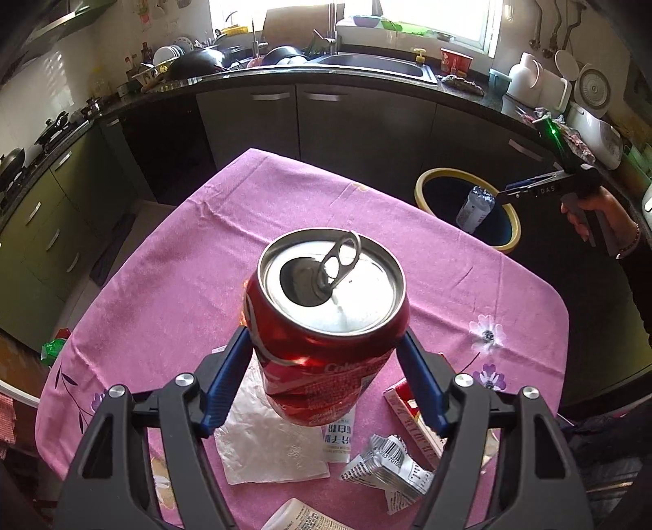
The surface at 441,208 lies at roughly 49.5 centimetres from the camera.
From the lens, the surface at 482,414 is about 5.3 centimetres away.
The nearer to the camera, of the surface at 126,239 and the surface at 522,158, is the surface at 522,158.
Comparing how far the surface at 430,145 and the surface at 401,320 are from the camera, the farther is the surface at 430,145.
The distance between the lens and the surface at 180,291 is 25.4 centimetres.
